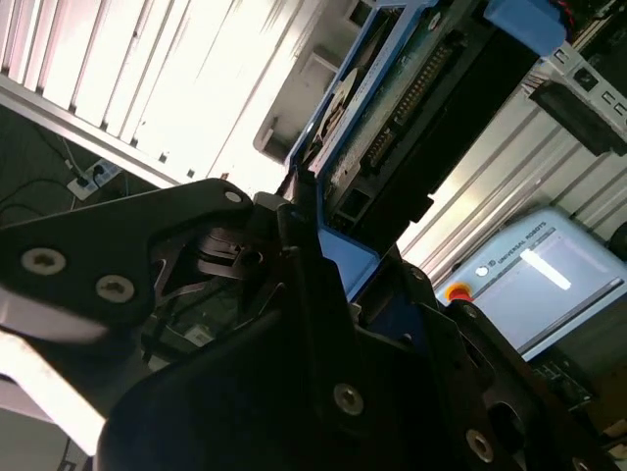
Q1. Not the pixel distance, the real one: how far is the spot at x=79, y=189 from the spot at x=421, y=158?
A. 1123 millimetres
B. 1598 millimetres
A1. B

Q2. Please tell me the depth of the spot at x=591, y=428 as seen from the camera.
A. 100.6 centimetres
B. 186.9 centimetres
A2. B

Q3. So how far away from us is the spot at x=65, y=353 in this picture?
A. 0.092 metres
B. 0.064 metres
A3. B

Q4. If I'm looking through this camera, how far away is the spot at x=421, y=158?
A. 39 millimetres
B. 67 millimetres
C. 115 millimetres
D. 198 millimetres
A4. C

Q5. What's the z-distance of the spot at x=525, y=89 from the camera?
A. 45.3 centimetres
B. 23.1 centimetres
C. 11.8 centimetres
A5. A

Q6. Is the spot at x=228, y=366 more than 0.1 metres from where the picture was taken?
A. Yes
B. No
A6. B

